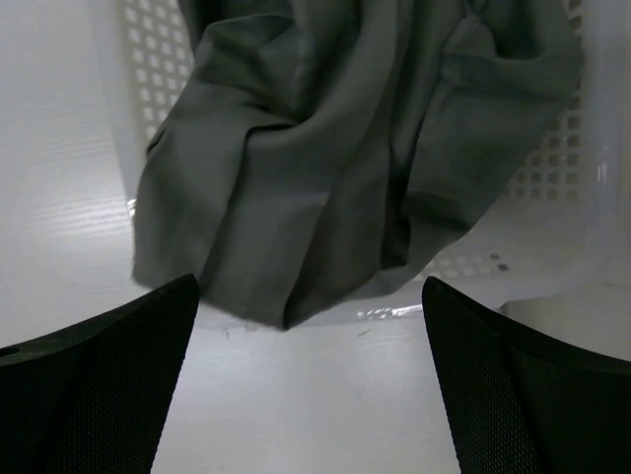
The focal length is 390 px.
Along the camera's viewing axis, the spot at (122, 50) is 202 mm out.
The camera depth at the spot at (142, 130) is 210 mm.
Seen from the camera, the spot at (192, 299) lies at a depth of 143 mm.
Of the spot at (332, 156) and the spot at (30, 364), nearest the camera position is the spot at (30, 364).
The spot at (365, 146) appears at a camera distance of 235 mm.
